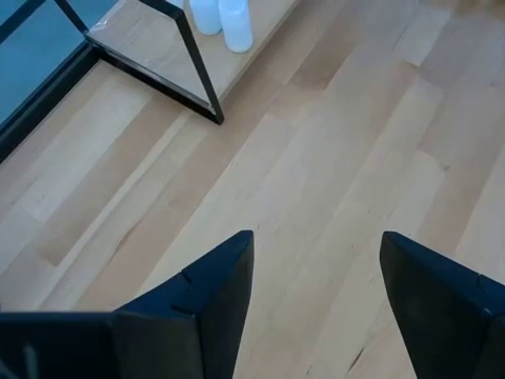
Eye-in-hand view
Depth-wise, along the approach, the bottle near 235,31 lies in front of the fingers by 13.0 inches.
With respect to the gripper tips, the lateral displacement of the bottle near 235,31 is 2.7 inches left.
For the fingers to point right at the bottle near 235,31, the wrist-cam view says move up.
